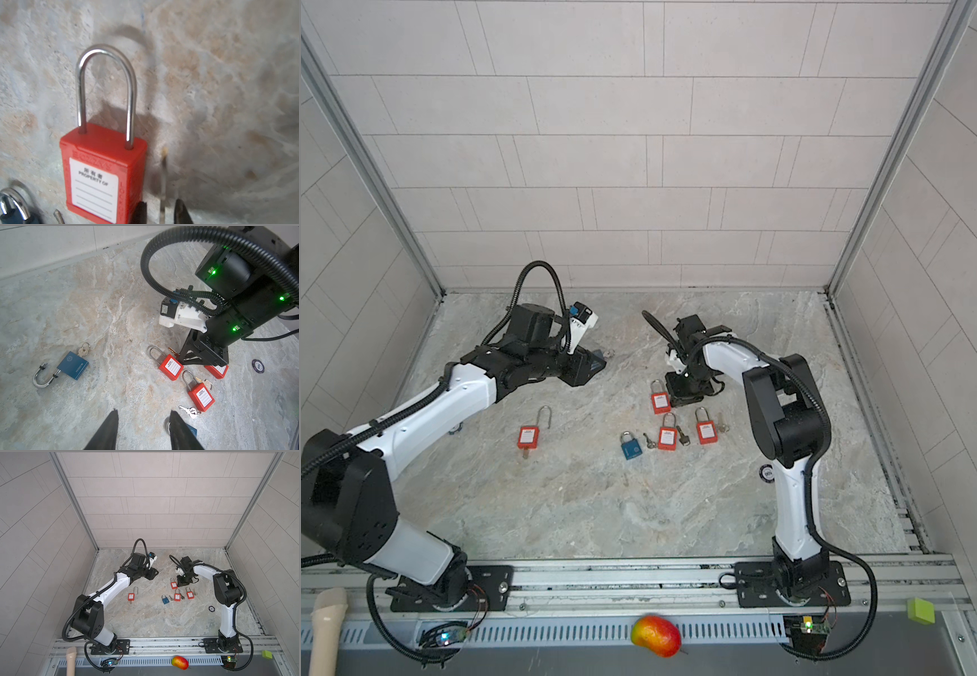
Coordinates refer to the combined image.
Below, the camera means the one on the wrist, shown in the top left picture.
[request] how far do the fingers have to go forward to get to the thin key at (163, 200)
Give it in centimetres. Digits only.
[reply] 0.8
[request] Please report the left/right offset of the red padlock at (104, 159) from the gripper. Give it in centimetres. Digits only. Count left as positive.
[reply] +2.2
